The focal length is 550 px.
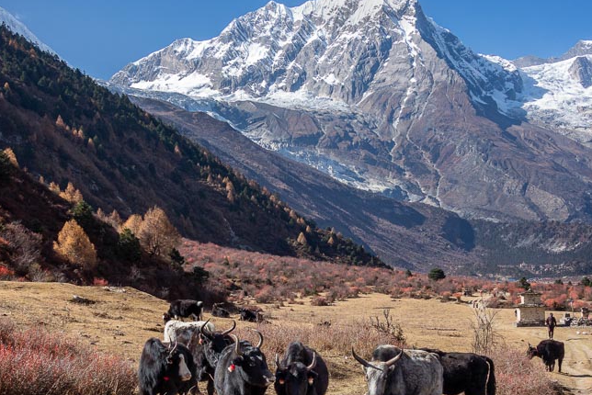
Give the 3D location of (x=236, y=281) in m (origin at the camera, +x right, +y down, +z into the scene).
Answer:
(-5.68, 8.19, 52.97)

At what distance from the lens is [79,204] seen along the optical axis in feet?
132

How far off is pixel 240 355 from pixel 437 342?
19580 mm

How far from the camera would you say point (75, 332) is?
1482cm

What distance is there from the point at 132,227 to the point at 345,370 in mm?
39957

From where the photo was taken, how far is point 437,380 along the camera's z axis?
10232 mm

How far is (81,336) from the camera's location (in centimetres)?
1426

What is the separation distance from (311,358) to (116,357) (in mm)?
4442

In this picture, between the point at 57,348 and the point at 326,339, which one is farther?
the point at 326,339

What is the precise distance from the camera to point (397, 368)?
374 inches

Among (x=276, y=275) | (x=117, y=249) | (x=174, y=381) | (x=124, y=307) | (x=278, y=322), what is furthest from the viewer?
(x=276, y=275)

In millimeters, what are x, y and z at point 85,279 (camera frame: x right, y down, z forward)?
(-12358, 4895, 32772)

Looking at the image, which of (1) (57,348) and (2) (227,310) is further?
(2) (227,310)

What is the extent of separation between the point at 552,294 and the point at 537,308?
2080 centimetres

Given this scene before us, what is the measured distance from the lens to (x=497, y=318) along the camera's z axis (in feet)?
146

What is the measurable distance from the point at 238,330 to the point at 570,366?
52.1ft

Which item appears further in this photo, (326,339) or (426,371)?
(326,339)

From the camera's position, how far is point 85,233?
35480mm

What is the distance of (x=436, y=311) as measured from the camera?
44.0 meters

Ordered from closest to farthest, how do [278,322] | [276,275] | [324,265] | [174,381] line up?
[174,381], [278,322], [276,275], [324,265]

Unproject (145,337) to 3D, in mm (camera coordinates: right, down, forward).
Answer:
(-4423, 4159, 16277)

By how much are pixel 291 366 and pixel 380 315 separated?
3141 cm

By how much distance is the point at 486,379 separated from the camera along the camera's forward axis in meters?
12.4
